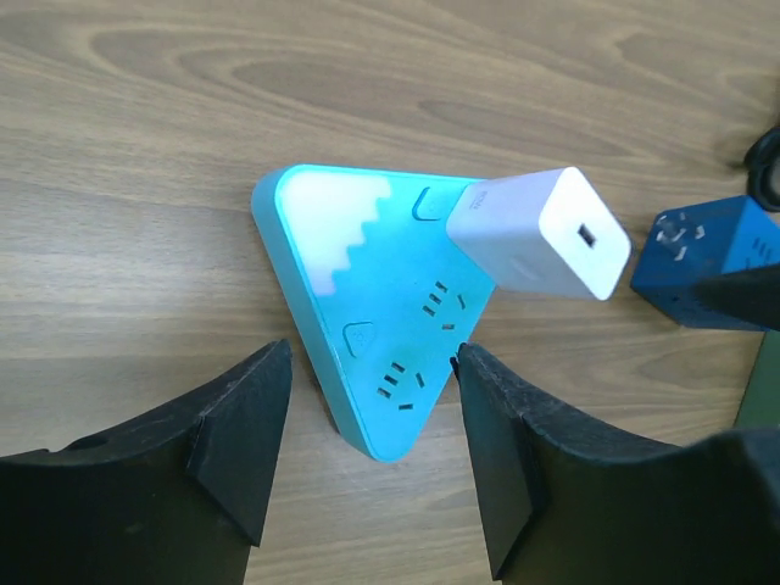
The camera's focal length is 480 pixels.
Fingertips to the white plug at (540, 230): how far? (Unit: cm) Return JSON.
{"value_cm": 7.5}

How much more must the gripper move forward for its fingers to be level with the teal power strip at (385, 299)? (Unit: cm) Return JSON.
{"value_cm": 4.7}

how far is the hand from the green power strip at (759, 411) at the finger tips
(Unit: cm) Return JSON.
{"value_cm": 33.4}

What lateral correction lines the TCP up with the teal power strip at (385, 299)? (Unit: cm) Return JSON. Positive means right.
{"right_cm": 0.3}

